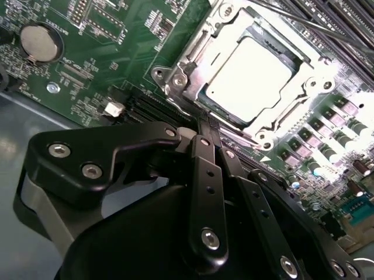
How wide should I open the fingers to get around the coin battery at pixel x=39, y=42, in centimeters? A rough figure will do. 2
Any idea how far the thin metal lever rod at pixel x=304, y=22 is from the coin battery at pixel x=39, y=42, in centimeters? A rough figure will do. 15
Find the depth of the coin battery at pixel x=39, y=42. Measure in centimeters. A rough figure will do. 13
